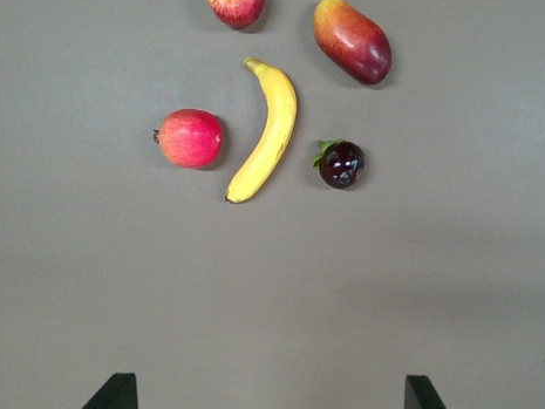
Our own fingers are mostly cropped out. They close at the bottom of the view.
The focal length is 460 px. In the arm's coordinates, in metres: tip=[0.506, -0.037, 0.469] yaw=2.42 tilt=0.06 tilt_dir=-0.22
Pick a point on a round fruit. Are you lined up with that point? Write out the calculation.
Round fruit: pixel (338, 162)
Going straight down, the gripper lands at: (310, 230)
Gap right in the picture ≈ 0.037 m
Gap up in the picture ≈ 0.093 m
Picture right, in the arm's axes = (cos(yaw), sin(yaw)) = (cos(2.42), sin(2.42)) = (-0.751, 0.661)
Picture up, in the arm's axes = (-sin(yaw), cos(yaw)) = (-0.661, -0.751)
Move = gap right × picture right + gap up × picture up = 0.037 × (-0.751, 0.661) + 0.093 × (-0.661, -0.751) = (-0.089, -0.045) m
Goal = tip + move = (0.506, -0.037) + (-0.089, -0.045) = (0.417, -0.082) m
Distance to move = √((-0.089)² + (-0.045)²) = 0.100 m
Lined up (within 0.02 m)? 0.100 ≥ 0.02, so no
